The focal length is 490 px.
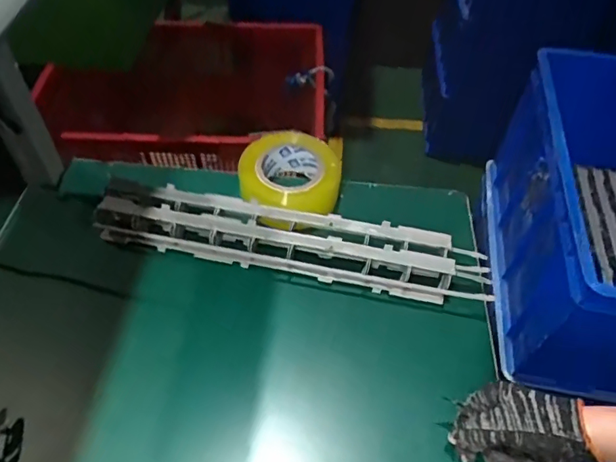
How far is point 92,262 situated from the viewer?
596mm

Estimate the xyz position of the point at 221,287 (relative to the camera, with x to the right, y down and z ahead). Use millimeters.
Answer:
(-103, 67, 586)

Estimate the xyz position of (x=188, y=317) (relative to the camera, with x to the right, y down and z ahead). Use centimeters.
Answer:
(-13.6, 9.9, 55.9)

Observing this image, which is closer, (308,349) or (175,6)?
(308,349)

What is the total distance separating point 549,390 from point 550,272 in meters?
0.210

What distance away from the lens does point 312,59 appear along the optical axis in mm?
1628

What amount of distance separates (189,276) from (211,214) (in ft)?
0.259

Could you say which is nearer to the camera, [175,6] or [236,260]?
[236,260]

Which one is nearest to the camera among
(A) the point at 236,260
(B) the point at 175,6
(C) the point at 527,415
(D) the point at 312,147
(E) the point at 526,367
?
(C) the point at 527,415

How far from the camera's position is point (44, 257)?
59.0cm

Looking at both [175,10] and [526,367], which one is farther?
[175,10]

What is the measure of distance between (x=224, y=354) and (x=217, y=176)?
0.270 m

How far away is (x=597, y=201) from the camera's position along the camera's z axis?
980mm

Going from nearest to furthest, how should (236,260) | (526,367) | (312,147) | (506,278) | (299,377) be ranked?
(299,377), (236,260), (312,147), (526,367), (506,278)

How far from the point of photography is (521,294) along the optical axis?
938 mm

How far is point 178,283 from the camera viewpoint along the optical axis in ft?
1.925

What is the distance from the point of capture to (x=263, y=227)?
580 millimetres

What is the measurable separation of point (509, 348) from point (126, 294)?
61.7 cm

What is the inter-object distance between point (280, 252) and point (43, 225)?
0.949ft

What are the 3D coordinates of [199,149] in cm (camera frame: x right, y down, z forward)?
(-28.7, -21.7, 130.8)

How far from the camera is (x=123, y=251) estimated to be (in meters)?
0.610

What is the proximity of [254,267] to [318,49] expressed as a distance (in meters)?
1.140

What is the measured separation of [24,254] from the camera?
1.934ft
